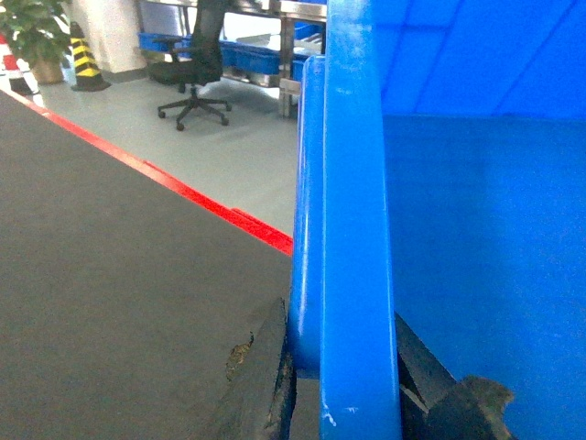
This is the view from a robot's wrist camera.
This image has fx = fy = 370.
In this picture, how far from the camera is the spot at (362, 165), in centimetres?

8.6 centimetres

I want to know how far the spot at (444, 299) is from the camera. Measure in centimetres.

23.9 centimetres

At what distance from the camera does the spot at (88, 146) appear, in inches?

32.8 inches

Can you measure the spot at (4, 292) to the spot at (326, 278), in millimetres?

543 millimetres

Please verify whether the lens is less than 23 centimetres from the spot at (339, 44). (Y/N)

Y

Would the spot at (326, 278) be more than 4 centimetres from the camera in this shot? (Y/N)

Y

